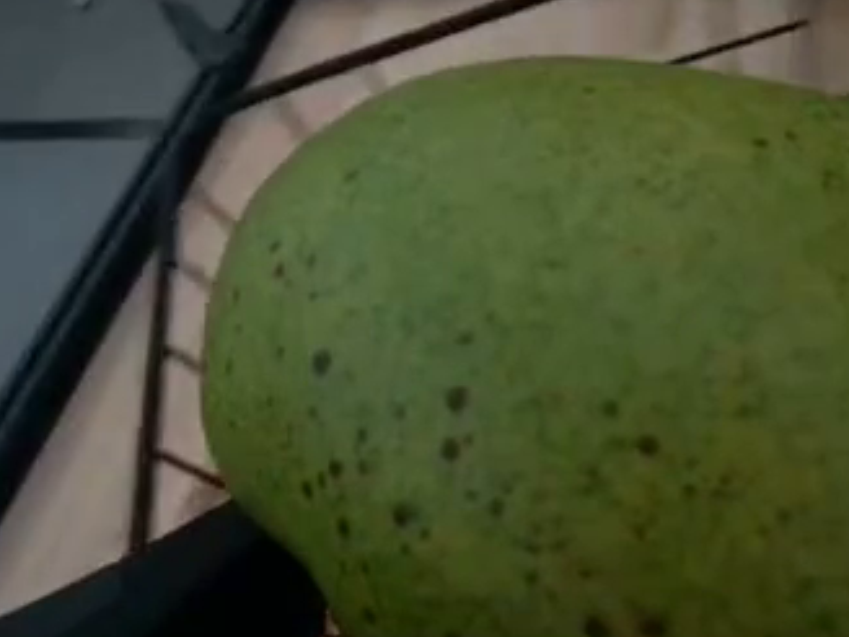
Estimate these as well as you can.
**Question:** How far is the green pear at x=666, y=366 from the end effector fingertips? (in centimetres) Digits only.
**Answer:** 5.5

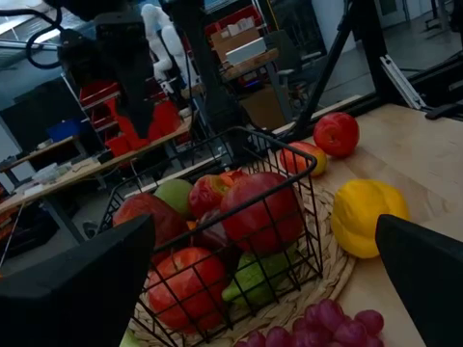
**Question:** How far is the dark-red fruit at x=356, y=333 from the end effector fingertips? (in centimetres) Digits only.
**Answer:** 15.1

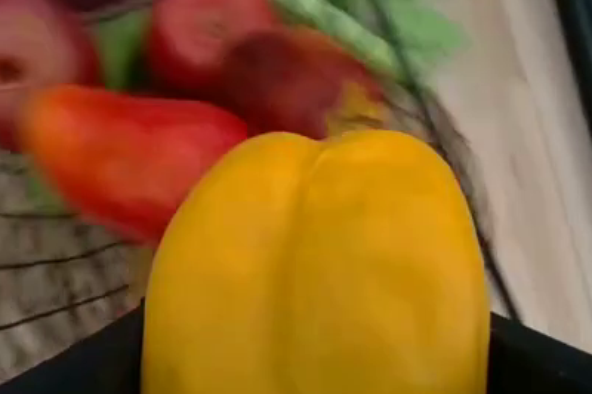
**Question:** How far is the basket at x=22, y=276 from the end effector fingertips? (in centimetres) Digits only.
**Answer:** 26.3

